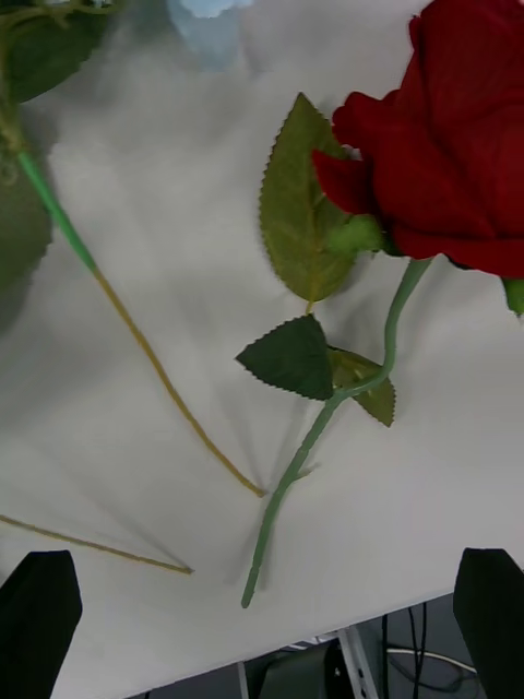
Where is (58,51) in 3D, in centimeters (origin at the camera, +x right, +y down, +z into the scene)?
(-7.1, -10.8, 15.3)

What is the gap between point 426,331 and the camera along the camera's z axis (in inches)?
7.47

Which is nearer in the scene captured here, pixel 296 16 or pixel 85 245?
pixel 296 16

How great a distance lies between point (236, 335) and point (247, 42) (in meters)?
0.115

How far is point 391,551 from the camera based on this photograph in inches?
9.94

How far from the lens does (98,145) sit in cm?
17.1

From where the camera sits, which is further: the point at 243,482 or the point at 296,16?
the point at 243,482

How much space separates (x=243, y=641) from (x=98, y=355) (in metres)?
0.241

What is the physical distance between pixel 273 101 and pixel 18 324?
15.8 centimetres

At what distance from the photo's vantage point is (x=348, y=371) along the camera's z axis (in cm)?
19.5

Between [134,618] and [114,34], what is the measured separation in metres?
0.353

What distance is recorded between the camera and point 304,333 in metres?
0.150

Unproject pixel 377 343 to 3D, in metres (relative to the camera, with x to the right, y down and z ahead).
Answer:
(0.055, -0.003, 0.195)

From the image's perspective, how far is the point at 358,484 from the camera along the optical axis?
0.763 ft

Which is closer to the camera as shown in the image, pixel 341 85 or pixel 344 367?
pixel 341 85

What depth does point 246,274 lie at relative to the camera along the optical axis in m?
0.188

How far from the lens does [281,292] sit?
18.9 cm

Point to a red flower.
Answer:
[459, 141]
